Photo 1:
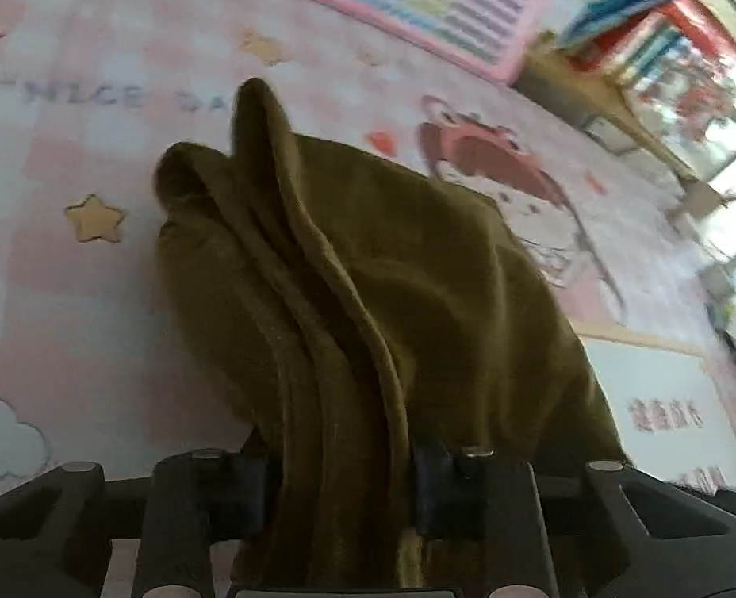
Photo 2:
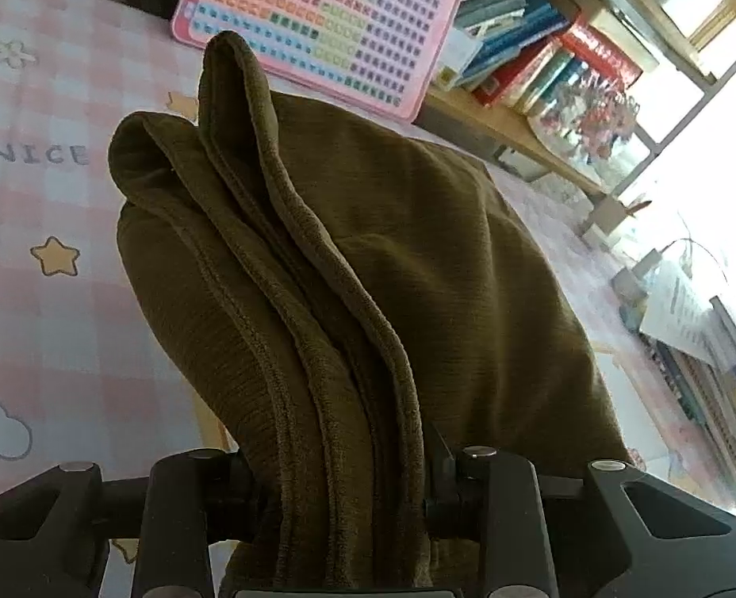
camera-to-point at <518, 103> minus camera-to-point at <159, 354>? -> Roughly 63.1 centimeters farther from the camera.
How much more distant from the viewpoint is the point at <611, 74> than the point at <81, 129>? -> My estimate is 53.1 centimeters.
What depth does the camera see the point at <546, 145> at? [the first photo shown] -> Maybe 56.6 centimeters.
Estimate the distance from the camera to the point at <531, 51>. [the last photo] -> 75.6 centimeters.
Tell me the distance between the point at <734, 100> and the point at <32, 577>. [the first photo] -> Around 98.9 centimeters, point to point.
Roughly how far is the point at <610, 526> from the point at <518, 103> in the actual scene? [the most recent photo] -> They're about 90.6 centimeters apart.
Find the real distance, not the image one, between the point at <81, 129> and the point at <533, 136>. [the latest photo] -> ~71.7 centimeters
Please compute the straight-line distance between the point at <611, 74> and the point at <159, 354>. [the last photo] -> Somewhere around 86.3 centimeters.
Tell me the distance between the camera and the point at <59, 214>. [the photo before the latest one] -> About 20.4 centimeters.
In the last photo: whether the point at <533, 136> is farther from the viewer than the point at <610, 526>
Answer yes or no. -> Yes.
